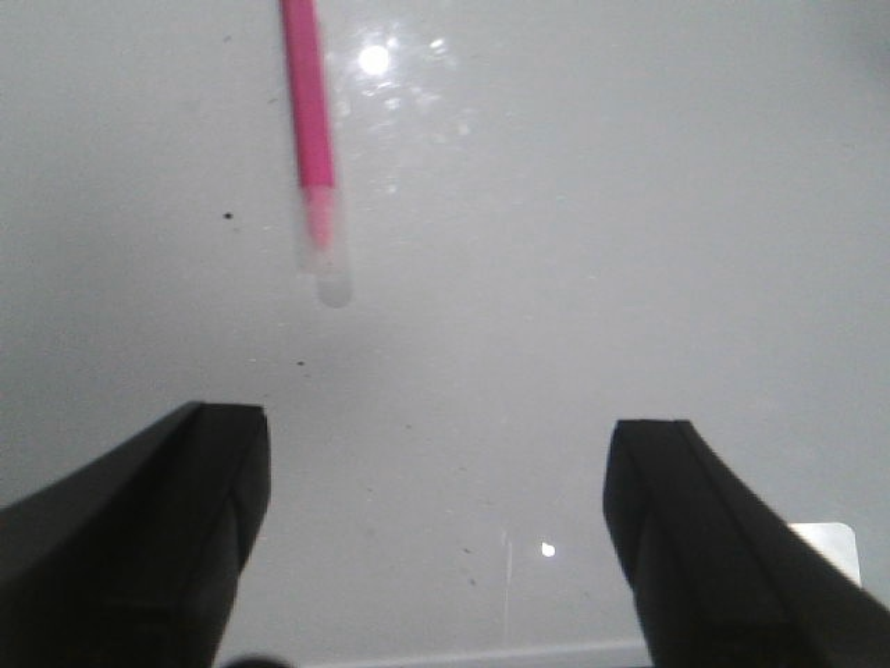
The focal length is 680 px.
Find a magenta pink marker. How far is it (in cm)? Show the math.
Pixel: (308, 117)
Opposite edges: (295, 138), (328, 134)
Size in the image = sqrt((328 - 295)^2 + (138 - 134)^2) = 33 px
Actual size ≈ 1.4 cm
Depth = focal length * actual size / size in the image = 680 * 1.4 / 33 = 28.8 cm
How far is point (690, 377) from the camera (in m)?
0.28
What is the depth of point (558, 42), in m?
0.31
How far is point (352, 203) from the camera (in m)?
0.30
